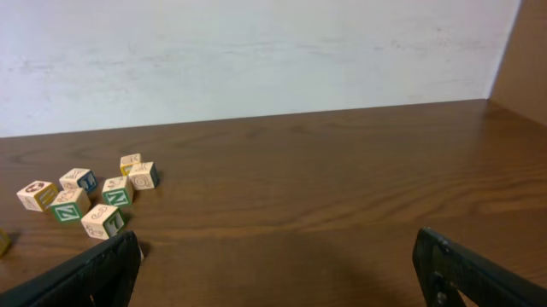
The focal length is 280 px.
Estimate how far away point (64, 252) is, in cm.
31.5
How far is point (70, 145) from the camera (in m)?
0.547
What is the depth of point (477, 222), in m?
0.320
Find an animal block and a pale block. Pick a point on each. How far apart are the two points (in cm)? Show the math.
Animal block: at (37, 195), depth ≈ 36.6 cm
Pale block: at (143, 174), depth ≈ 39.2 cm
Gap in the image plane ≈ 13.3 cm
Depth gap = 39.2 - 36.6 = 2.6 cm
Total distance = sqrt(gap in the image plane^2 + depth gap^2) = sqrt(13.3^2 + 2.6^2) = 13.6 cm
